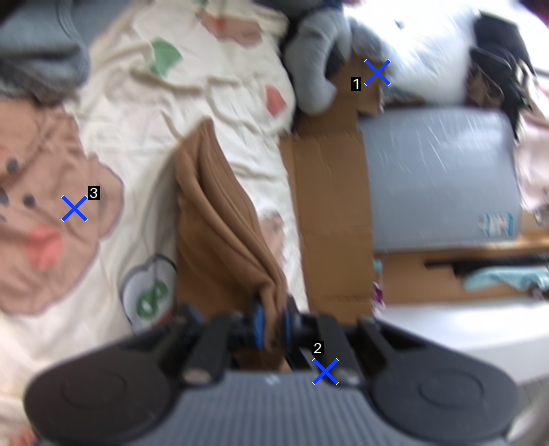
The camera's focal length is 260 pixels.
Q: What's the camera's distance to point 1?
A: 56.9 centimetres
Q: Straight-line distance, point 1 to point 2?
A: 78.6 centimetres
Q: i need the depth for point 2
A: 6.3 centimetres
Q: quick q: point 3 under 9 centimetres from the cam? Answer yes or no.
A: no
